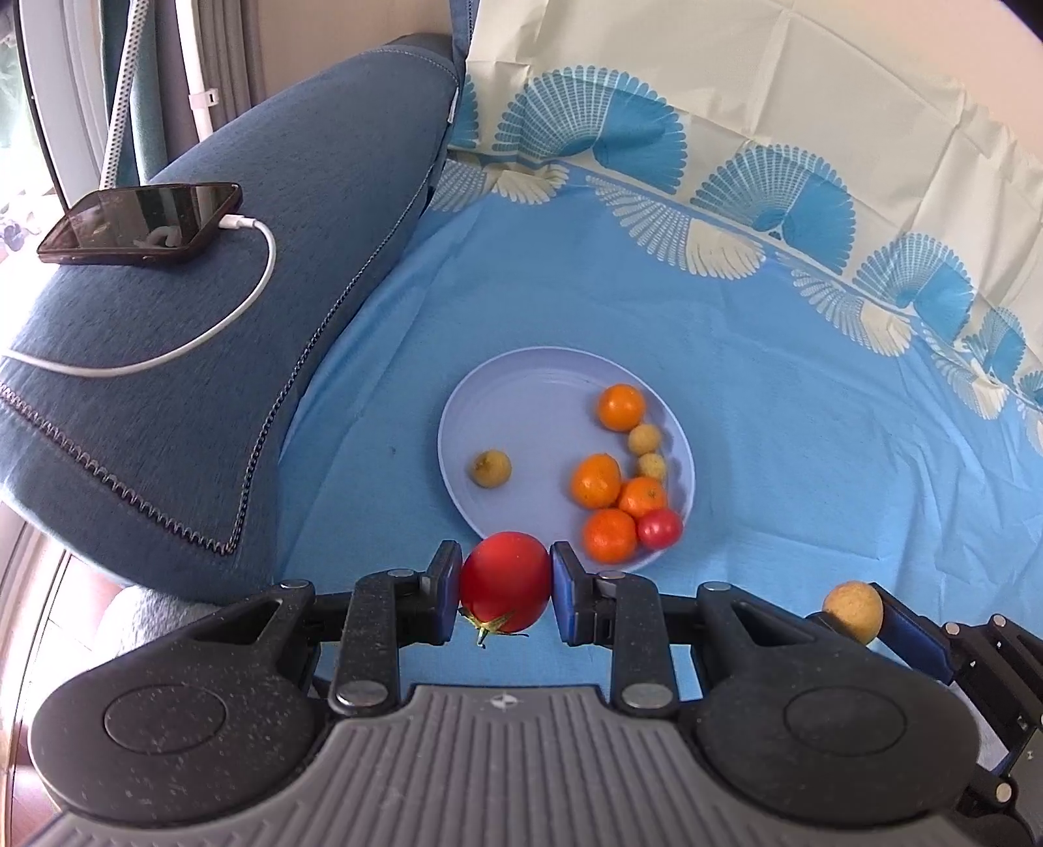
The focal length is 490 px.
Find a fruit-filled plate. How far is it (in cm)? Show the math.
Location: (555, 445)
Opposite edges: (441, 416), (693, 493)
Size in pixels = √((693 - 441)² + (493 - 416)²) = 264 px
True size ≈ 19.7 cm
Depth = focal length × true size / size in pixels = 490 × 19.7 / 264 = 36.6 cm
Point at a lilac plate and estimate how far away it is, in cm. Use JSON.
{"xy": [527, 404], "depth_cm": 38.4}
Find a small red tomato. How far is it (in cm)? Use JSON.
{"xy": [660, 528], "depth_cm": 30.4}
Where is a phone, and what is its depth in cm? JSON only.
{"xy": [139, 225], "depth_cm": 21.5}
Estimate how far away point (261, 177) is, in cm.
28.3
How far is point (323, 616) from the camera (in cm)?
9.2
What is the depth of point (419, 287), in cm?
44.3
